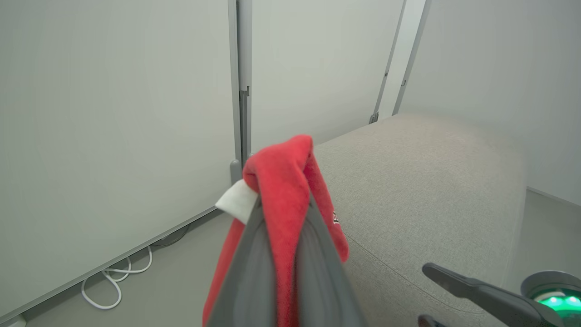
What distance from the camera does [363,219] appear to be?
43.8cm

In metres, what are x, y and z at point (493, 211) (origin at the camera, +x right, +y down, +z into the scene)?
(0.447, 0.119, 0.473)

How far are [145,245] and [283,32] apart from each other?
2.657ft

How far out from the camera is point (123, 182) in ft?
1.832

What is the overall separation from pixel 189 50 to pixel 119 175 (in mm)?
364

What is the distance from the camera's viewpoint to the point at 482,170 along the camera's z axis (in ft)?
2.017

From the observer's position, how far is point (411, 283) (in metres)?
0.347

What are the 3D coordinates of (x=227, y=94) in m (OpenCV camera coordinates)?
(-0.195, -0.195, 0.682)

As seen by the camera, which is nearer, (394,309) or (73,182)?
(394,309)

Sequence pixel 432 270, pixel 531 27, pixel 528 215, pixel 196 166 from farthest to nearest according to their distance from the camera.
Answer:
pixel 528 215
pixel 531 27
pixel 196 166
pixel 432 270

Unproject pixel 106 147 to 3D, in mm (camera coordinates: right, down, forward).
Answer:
(-430, -23, 501)

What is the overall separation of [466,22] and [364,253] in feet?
4.139

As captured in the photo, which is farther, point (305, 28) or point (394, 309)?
point (305, 28)

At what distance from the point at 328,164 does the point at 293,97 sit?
40.3 centimetres

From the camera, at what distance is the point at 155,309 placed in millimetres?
576

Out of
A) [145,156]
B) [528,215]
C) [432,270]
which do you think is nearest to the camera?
[432,270]

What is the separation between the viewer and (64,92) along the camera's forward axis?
41.2 centimetres

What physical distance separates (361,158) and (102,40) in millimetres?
653

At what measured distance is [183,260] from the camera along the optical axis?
711 mm

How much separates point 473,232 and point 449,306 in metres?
0.168

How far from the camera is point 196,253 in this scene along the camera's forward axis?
738mm

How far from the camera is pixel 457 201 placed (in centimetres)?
48.5
